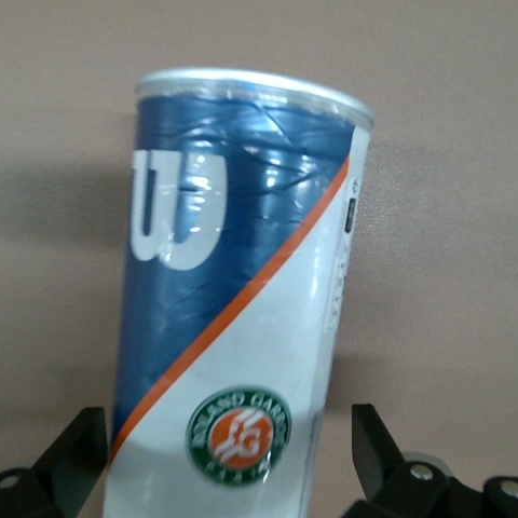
(1) how far to strafe and how far to raise or lower to aim at the can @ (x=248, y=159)
Solution: right: 0.8 centimeters / up: 9.1 centimeters
